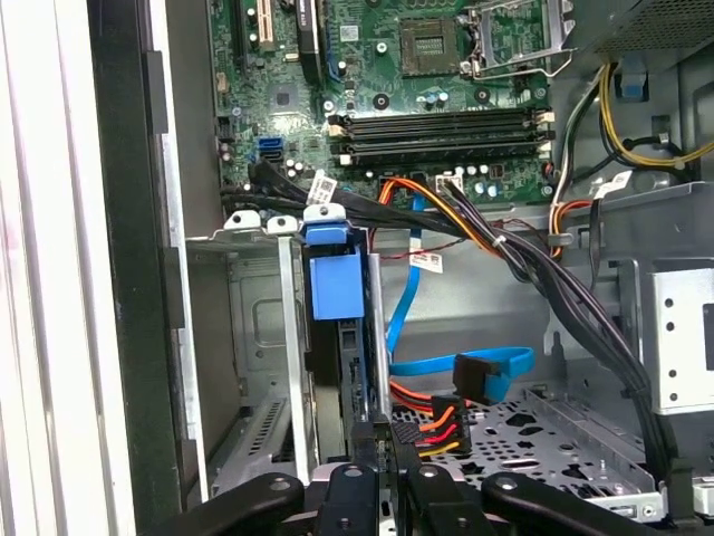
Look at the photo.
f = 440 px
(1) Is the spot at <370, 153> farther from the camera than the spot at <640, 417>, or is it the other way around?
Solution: the spot at <370, 153>
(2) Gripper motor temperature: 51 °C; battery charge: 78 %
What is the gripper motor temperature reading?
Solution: The gripper motor temperature is 51 °C.
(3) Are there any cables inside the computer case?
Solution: Yes, there are
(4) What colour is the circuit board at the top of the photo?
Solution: Green
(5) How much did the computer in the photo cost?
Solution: Can't tell from the photo
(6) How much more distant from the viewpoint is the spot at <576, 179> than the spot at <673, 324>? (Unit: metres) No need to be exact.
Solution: 0.15 m
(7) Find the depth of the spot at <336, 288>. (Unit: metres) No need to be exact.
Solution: 0.19 m
